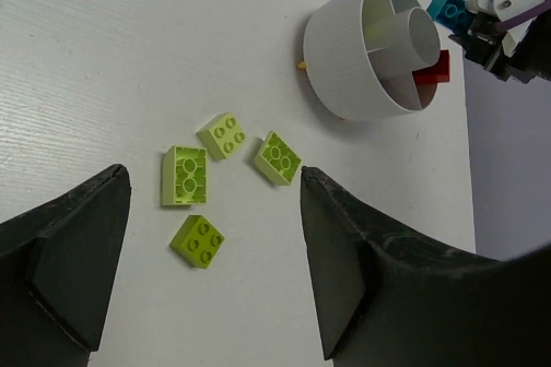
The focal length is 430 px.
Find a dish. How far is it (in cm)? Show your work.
Position in the image: (347, 75)
Opposite edges: (306, 65), (437, 35)
Size in pixels = √((437 - 306)² + (65 - 35)²) = 134 px
Physical size ≈ 14.3 cm
Depth = focal length × physical size / size in pixels = 430 × 14.3 / 134 = 45.9 cm
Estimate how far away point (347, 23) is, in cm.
42.3
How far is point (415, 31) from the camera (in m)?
0.459
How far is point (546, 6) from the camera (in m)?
0.319
